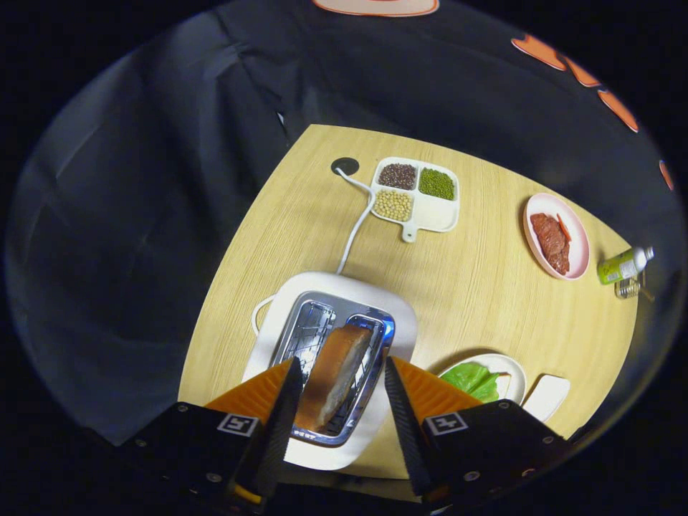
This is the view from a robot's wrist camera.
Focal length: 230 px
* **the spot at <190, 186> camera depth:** 590 mm
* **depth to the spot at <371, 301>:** 179 mm
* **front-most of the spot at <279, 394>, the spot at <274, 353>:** the spot at <279, 394>
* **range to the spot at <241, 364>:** 315 mm
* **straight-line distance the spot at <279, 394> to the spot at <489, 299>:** 350 mm
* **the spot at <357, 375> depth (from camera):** 155 mm
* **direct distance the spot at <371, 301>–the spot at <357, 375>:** 68 mm
